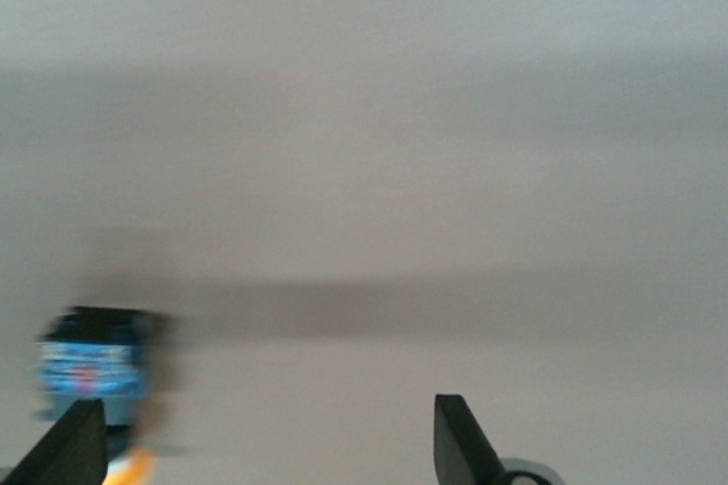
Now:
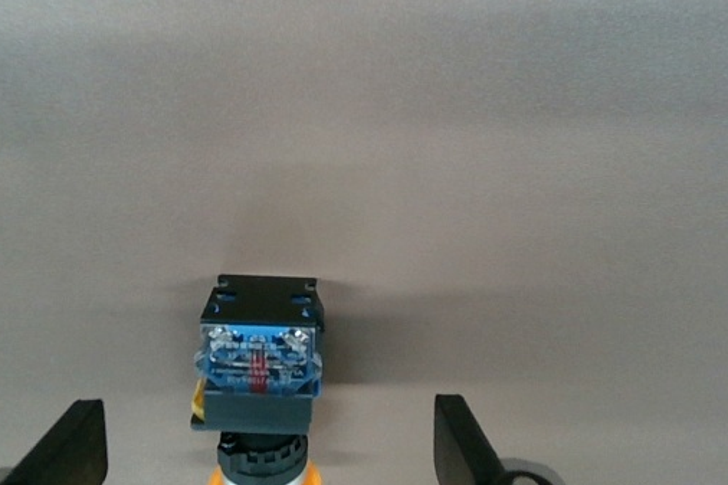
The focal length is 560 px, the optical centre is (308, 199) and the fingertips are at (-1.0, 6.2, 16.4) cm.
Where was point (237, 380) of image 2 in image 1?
[68, 383]
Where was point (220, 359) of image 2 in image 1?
[55, 367]
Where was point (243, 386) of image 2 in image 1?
[73, 387]
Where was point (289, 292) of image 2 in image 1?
[115, 320]
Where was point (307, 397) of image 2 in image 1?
[125, 397]
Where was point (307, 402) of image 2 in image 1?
[121, 400]
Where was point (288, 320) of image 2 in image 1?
[111, 340]
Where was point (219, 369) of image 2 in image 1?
[53, 375]
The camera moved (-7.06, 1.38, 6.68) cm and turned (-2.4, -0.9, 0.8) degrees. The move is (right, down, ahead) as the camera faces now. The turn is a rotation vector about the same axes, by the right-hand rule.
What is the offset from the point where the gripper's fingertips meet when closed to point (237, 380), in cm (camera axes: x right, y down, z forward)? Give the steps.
Match in image 1: (68, 383)
Lens distortion: small
Corrected for the turn = (68, 383) rotated by (2.4, 0.9, -0.8) degrees = (84, 359)
Parallax in x = 84 − 237 = -153 px
Pixels from centre = 84 − 308 = -224 px
Depth = (focal length × move right − pixels from centre × move ahead) ÷ parallax = (560 × (-7.06) − (-224) × 6.68) ÷ (-153) = (-3953.6 − (-1496.32)) ÷ (-153) = -2457.28 ÷ (-153) = 16.1 cm
Right of the camera = (x − centre x) × depth ÷ focal length = (237 − 308) × 16.1 ÷ 560 = -2.0 cm
Down from the camera = (y − centre y) × depth ÷ focal length = (380 − 199) × 16.1 ÷ 560 = 5.2 cm
From the fingertips = (right, down, depth) − fingertips = (-2.0, 5.2, 16.1) − (-1.0, 6.2, 16.4) = (-1.0, -1.0, -0.3) cm
Would closing now pinch that exact spot? maybe
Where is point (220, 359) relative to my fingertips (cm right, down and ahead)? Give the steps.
Match in image 1: (55, 367)
Lens distortion: small
Corrected for the turn = (55, 367) rotated by (2.4, 0.9, -0.8) degrees = (71, 344)
Parallax in x = 71 − 220 = -149 px
Pixels from centre = 71 − 308 = -237 px
Depth = (focal length × move right − pixels from centre × move ahead) ÷ parallax = (560 × (-7.06) − (-237) × 6.68) ÷ (-149) = (-3953.6 − (-1583.16)) ÷ (-149) = -2370.44 ÷ (-149) = 15.9 cm
Right of the camera = (x − centre x) × depth ÷ focal length = (220 − 308) × 15.9 ÷ 560 = -2.5 cm
Down from the camera = (y − centre y) × depth ÷ focal length = (359 − 199) × 15.9 ÷ 560 = 4.5 cm
From the fingertips = (right, down, depth) − fingertips = (-2.5, 4.5, 15.9) − (-1.0, 6.2, 16.4) = (-1.5, -1.7, -0.5) cm
Would closing now pinch that exact spot? maybe
